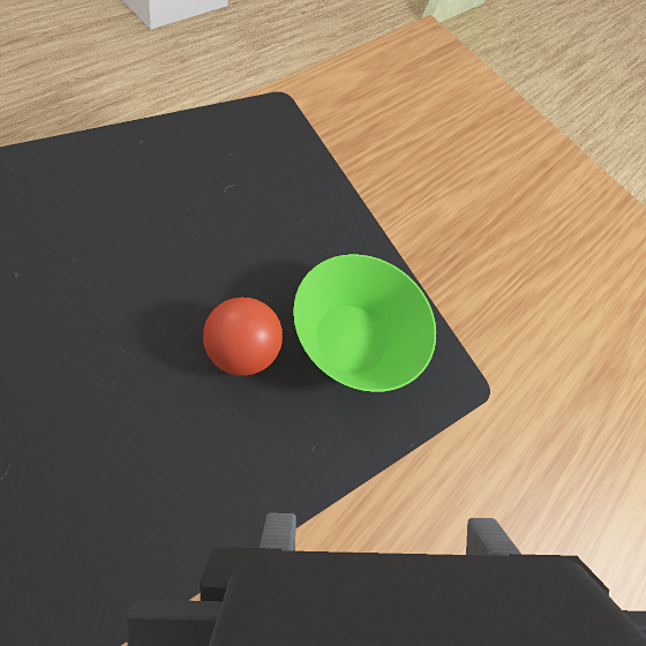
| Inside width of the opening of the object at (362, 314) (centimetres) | 11.1 |
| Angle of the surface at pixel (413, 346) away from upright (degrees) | 33 |
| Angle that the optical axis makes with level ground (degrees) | 61 |
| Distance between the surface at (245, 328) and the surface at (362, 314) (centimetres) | 12.4 |
